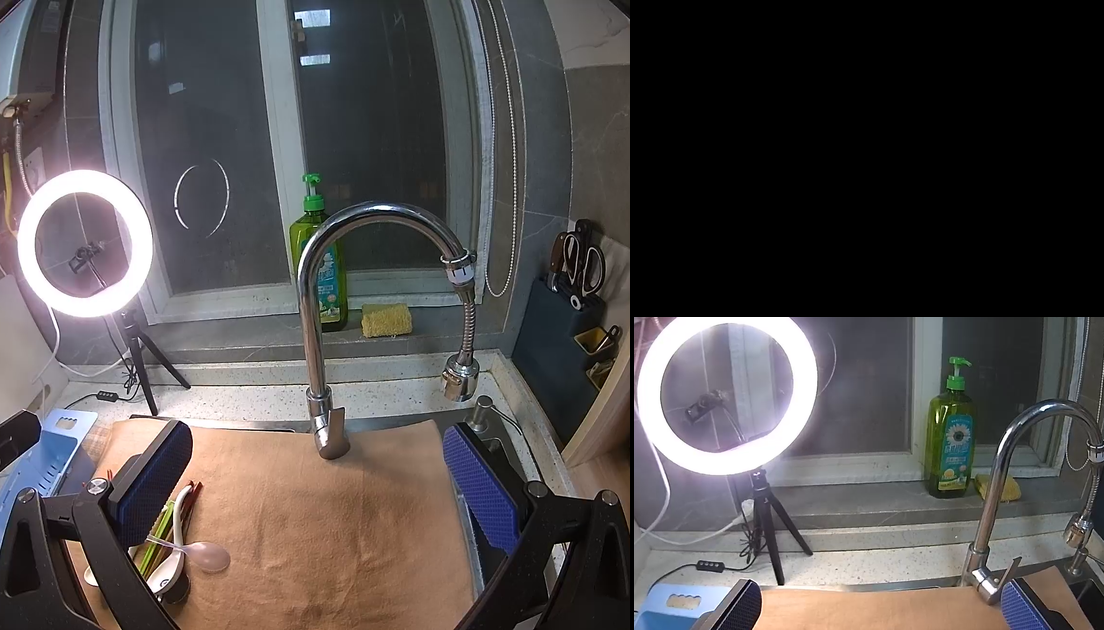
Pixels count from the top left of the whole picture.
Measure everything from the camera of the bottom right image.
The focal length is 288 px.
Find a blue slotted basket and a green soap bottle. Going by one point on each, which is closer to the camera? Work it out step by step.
Blue slotted basket: pixel (663, 626), depth: about 32.7 cm
Green soap bottle: pixel (950, 448), depth: about 53.4 cm
Compare the depths: 32.7 < 53.4
Closer to the camera: blue slotted basket
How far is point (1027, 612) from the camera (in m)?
0.086
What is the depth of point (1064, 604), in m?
0.383
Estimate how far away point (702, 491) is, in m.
0.500
